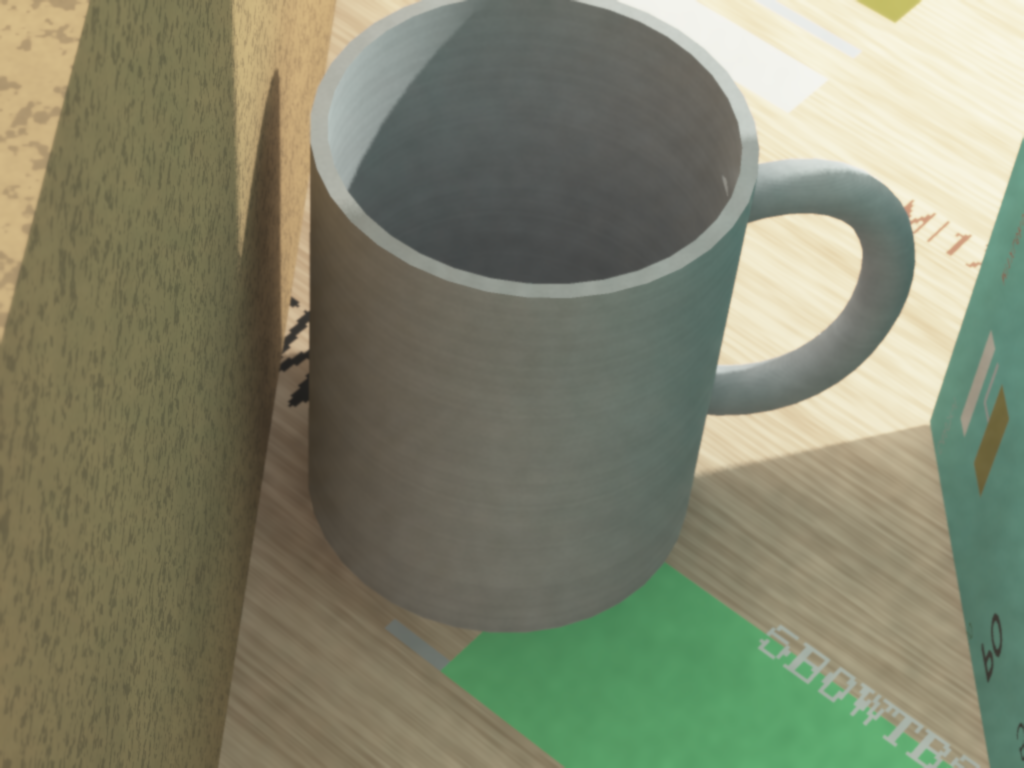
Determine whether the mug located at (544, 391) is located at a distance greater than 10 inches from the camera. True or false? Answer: true
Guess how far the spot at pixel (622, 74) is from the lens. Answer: 16.7 inches
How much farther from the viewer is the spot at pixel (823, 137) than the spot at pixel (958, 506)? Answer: 3.2 inches
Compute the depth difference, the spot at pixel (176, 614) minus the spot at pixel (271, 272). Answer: -4.3 inches
